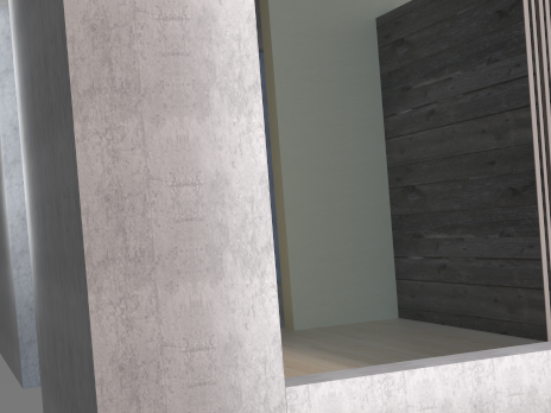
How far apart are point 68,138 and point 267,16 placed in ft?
13.9

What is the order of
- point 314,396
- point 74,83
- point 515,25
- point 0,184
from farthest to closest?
1. point 0,184
2. point 515,25
3. point 314,396
4. point 74,83

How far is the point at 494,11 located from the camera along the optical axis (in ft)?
19.4

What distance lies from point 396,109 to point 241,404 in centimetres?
435

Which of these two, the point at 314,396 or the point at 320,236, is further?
the point at 320,236

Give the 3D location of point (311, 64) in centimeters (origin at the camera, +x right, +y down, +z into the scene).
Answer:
(25, -98, 735)

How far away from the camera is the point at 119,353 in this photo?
3130 mm

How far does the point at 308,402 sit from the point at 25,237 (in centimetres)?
304

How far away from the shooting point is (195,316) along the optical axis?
3203 millimetres

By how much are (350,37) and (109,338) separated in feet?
15.5

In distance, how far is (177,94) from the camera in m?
3.21

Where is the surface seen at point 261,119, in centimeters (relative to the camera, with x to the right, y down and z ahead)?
(-4, -27, 329)

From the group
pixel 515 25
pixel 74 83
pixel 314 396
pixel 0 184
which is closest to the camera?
pixel 74 83

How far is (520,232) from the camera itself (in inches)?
229

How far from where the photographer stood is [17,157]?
593 centimetres

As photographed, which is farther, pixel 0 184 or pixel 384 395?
pixel 0 184

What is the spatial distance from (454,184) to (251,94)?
11.4 ft

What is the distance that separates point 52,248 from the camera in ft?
12.8

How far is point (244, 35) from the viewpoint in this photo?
10.8ft

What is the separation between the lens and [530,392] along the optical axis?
356 cm

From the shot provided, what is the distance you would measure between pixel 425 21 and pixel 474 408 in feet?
12.4

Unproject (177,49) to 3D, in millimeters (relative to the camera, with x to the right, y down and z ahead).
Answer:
(-293, -472, 3212)

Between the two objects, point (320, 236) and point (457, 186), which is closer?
point (457, 186)
